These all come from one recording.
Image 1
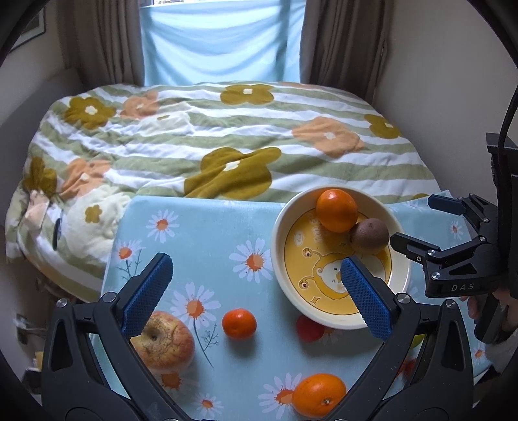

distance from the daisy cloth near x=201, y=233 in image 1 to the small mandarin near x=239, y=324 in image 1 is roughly 14 cm
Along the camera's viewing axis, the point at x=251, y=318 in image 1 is 18 cm out.
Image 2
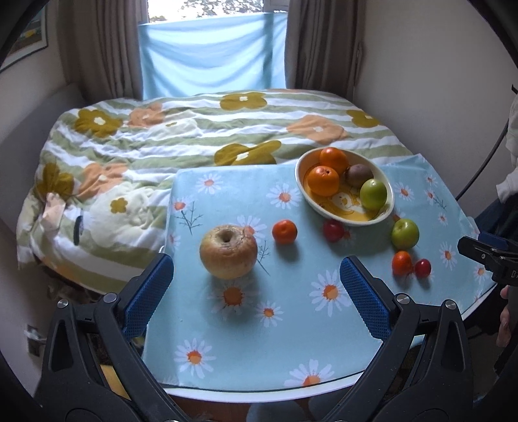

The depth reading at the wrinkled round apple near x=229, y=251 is 22 cm.
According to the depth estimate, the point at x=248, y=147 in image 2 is 77 cm from the camera.
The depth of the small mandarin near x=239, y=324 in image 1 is 17 cm.
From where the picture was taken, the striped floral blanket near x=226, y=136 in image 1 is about 71 cm away.
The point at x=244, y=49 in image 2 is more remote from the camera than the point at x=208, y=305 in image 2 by 96 cm.
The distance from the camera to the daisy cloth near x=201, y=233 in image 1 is 27 cm.
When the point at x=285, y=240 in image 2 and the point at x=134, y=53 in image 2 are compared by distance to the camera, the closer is the point at x=285, y=240 in image 2.
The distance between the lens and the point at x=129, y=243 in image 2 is 49 cm.
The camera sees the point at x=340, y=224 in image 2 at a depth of 29 cm.
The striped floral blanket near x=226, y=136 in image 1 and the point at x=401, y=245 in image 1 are 67 cm apart.
